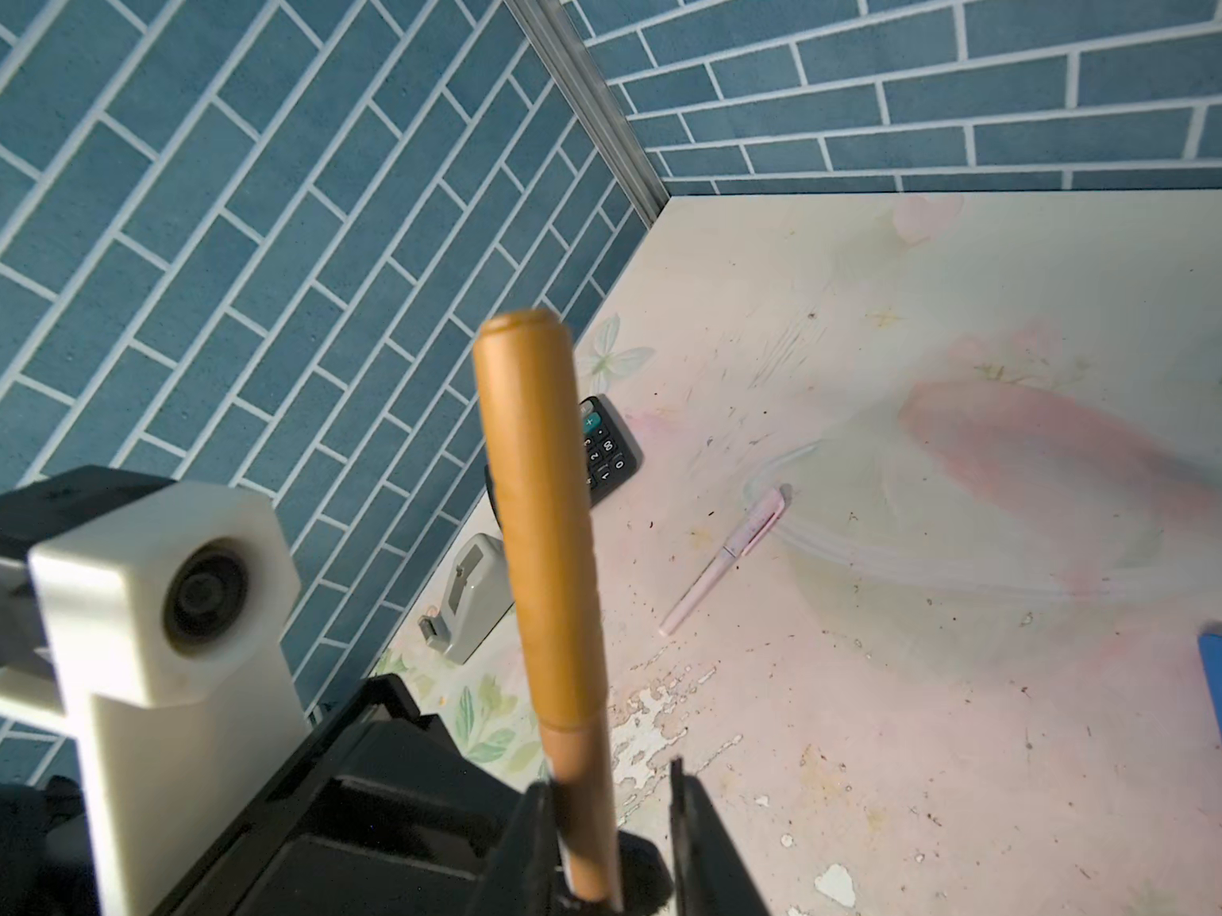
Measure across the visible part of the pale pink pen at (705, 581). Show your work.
Real span ≈ 14.0 cm
Edges: (661, 633), (783, 491)
Span in pixels = √((783 - 661)² + (633 - 491)²) = 187 px
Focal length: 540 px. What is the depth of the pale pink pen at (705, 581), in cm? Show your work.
Distance = focal length · real span / span in pixels = 540 · 14.0 / 187 = 40.4 cm
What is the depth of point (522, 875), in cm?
6.9
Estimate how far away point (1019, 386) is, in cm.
35.1
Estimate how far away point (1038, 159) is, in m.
0.389
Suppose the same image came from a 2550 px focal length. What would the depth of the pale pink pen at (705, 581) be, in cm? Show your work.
Distance = focal length · real span / span in pixels = 2550 · 14.0 / 187 = 190.9 cm
